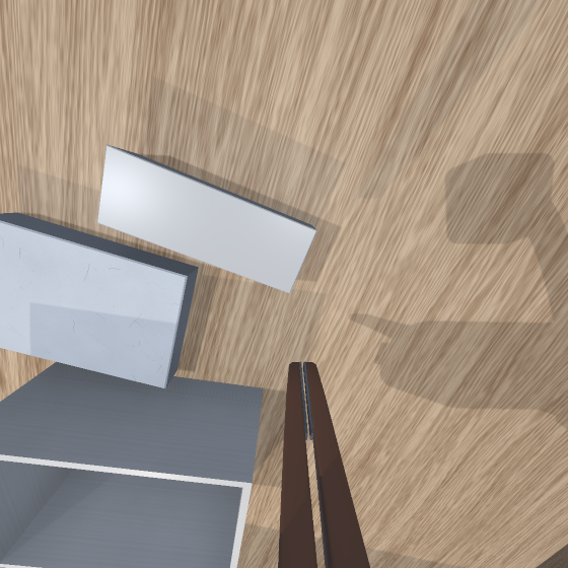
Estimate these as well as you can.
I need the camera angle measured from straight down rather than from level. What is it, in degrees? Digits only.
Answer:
20
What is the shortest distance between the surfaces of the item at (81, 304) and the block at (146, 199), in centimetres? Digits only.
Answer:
1.3
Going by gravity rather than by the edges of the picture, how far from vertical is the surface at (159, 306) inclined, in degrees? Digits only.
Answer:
90
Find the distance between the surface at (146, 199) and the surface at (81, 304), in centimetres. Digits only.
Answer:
7.6
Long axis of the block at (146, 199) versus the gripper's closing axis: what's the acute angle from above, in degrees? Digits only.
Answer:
21
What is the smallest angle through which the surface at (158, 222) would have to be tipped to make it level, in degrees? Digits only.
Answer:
0
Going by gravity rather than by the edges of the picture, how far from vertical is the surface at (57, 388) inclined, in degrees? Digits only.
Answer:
0
